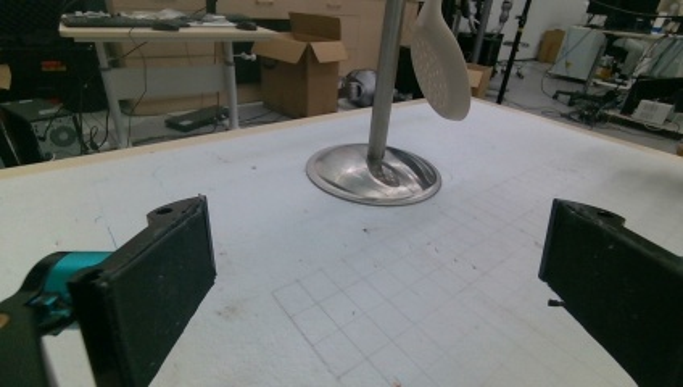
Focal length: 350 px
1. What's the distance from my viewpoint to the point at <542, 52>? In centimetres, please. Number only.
437.0
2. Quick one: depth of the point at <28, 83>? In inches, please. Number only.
82.0
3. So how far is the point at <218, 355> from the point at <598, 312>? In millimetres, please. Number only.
178
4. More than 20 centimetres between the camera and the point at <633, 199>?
Yes
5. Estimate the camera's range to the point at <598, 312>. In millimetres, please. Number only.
74
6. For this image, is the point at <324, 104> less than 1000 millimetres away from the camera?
No
